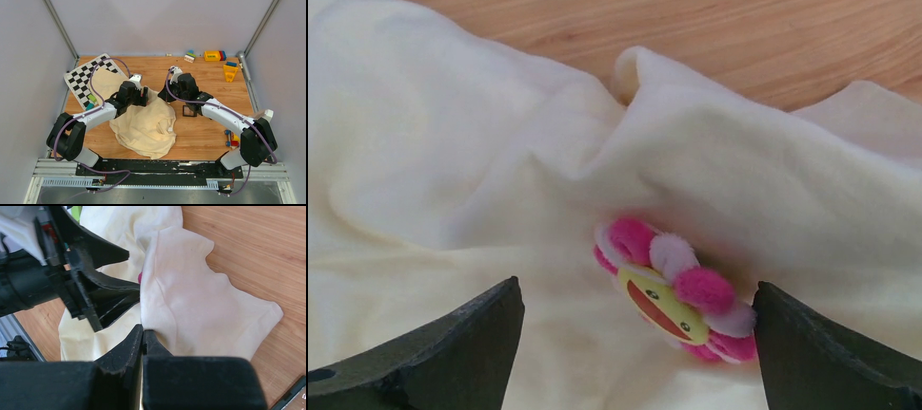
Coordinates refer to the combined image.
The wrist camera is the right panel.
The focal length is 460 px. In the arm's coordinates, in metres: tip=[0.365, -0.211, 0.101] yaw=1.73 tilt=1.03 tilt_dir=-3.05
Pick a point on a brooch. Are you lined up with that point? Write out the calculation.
Brooch: at (673, 301)
Spot straight below the gripper: (636, 291)
Error right in the picture ≈ 0.012 m
Error up in the picture ≈ -0.003 m
Picture right, in the arm's axes = (cos(yaw), sin(yaw)) = (cos(1.73), sin(1.73)) = (-0.159, 0.987)
Picture up, in the arm's axes = (-sin(yaw), cos(yaw)) = (-0.987, -0.159)
Move = error right × picture right + error up × picture up = 0.012 × (-0.159, 0.987) + (-0.003) × (-0.987, -0.159) = (0.001, 0.012) m
Target = tip + move = (0.365, -0.211) + (0.001, 0.012) = (0.366, -0.199) m
Length of the move = √(0.001² + 0.012²) = 0.012 m
Lined up (within 0.02 m)? 0.012 < 0.02, so yes
